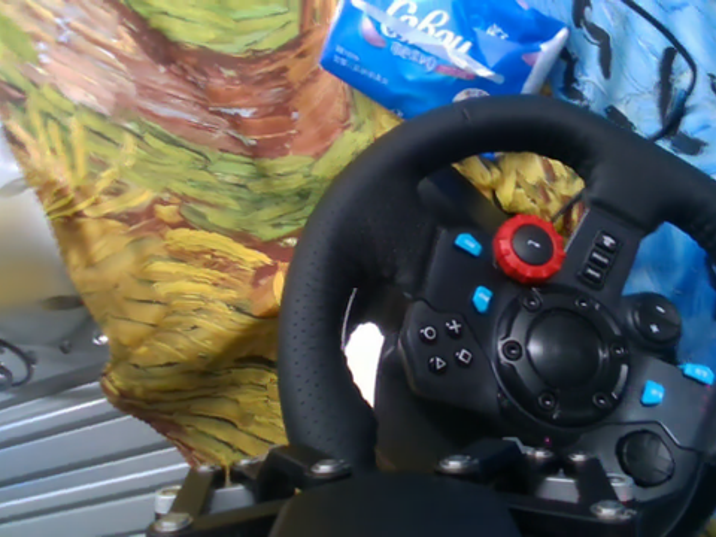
Prompt: Say which is nearer to the lens: the spot at (643, 194) or the spot at (170, 99).
A) the spot at (170, 99)
B) the spot at (643, 194)
Response: B)

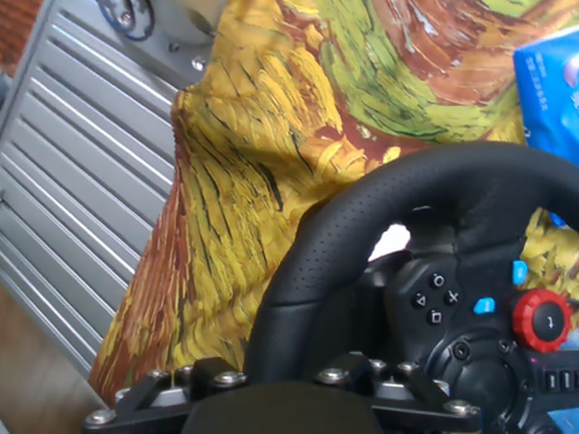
Prompt: Say which is nearer to the lens: the red knob at pixel (541, 318) or the spot at (577, 321).
A) the red knob at pixel (541, 318)
B) the spot at (577, 321)
Response: A)

